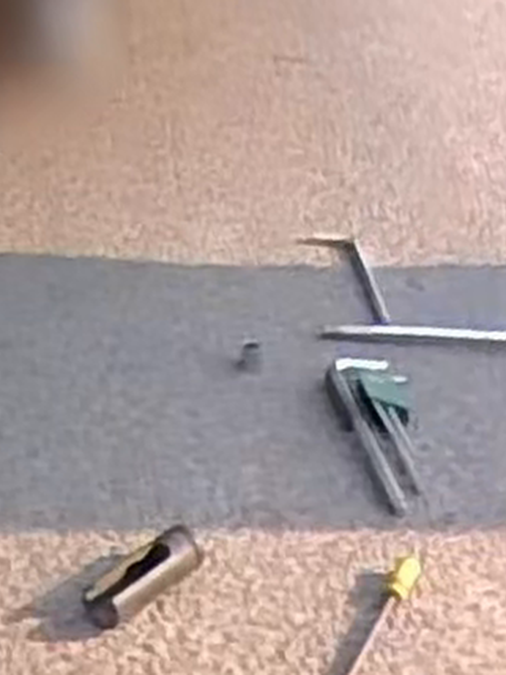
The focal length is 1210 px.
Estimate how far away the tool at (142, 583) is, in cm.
71.0
